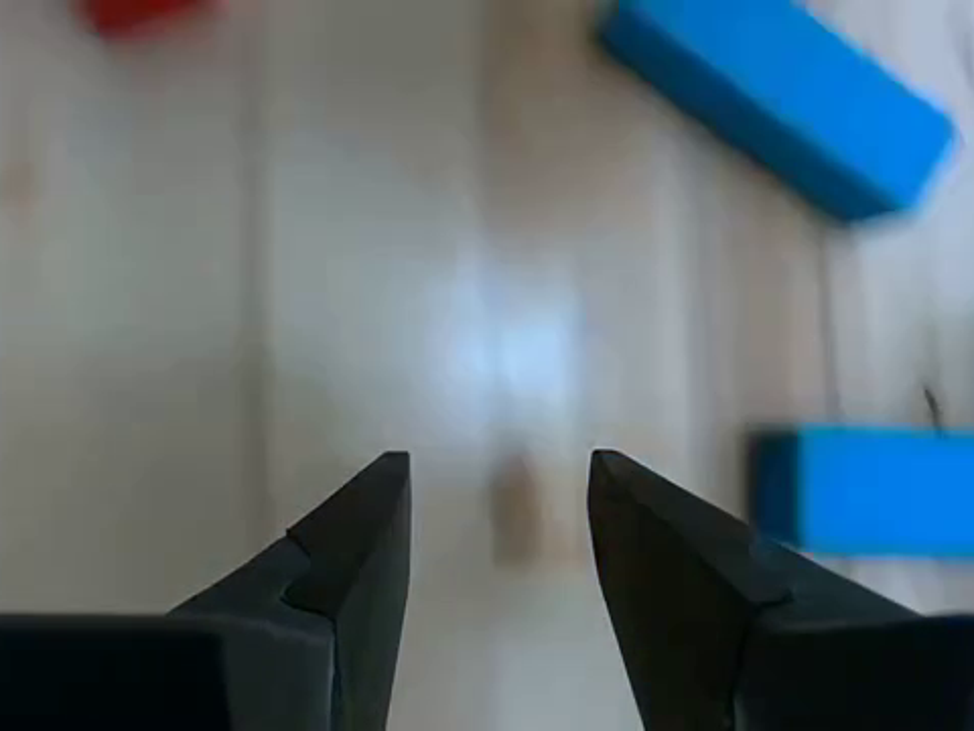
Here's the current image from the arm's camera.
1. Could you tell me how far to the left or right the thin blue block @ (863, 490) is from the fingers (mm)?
right 71 millimetres
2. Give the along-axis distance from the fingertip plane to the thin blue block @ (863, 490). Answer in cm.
1.4 centimetres
